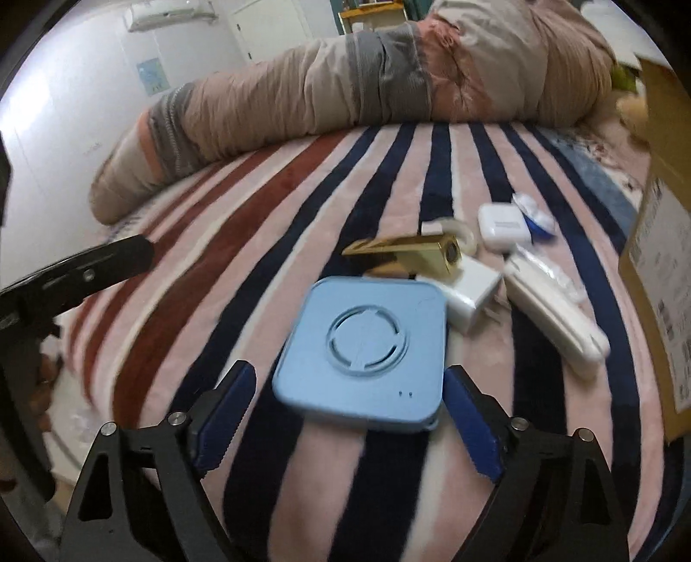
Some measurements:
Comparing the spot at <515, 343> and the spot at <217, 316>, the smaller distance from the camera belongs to the spot at <515, 343>.
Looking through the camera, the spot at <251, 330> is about 182 mm away.
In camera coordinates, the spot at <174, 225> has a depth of 372 mm.
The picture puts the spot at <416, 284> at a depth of 135 mm.
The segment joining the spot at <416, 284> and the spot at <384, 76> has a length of 466 mm.
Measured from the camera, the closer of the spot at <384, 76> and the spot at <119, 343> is the spot at <119, 343>.
